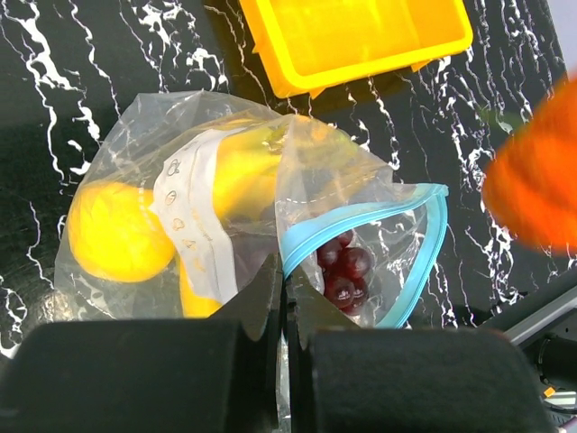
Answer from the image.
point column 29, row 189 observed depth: 0.278 m.
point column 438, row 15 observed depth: 0.408 m.
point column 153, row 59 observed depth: 0.322 m.
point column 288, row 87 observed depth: 0.310 m.
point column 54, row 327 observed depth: 0.035 m.
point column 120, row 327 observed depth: 0.035 m.
